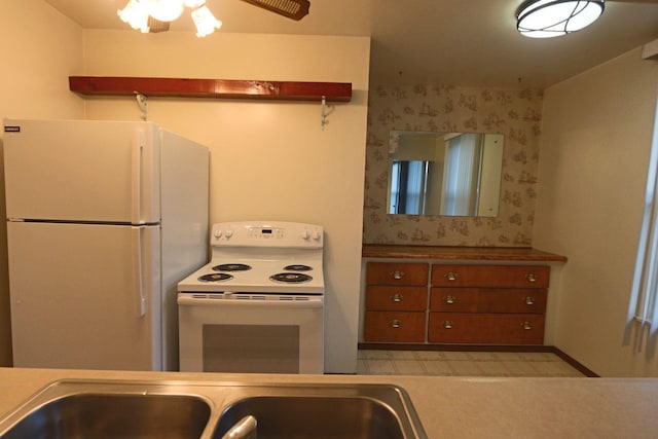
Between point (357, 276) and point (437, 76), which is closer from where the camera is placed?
point (357, 276)

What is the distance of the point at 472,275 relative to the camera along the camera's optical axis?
271cm

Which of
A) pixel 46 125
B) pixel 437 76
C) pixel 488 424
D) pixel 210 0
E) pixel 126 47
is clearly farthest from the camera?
pixel 437 76

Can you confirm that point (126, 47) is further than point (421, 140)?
No

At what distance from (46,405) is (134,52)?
2.32 metres

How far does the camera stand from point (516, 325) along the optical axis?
277 cm

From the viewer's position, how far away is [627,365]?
2.15m

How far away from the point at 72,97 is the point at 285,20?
1.54 m

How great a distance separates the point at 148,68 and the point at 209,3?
2.37ft

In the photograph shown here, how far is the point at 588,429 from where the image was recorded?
2.09 feet

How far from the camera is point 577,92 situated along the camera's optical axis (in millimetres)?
2668

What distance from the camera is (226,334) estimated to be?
1683 mm

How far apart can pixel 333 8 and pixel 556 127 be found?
7.67 ft

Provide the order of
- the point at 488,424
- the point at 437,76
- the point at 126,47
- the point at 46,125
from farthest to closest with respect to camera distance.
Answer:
the point at 437,76
the point at 126,47
the point at 46,125
the point at 488,424

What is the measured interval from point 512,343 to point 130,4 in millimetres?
3429

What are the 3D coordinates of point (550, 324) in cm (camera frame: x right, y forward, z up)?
(196, 280, -93)

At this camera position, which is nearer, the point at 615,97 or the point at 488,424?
the point at 488,424

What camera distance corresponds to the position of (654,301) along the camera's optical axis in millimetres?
1996

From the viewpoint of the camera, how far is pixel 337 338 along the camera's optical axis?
235cm

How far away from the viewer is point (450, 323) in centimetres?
274

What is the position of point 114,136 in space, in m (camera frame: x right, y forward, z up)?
(-1.03, 1.52, 0.40)

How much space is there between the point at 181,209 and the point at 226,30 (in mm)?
1286

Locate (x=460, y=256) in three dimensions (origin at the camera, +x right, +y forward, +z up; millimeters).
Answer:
(1101, 2654, -311)
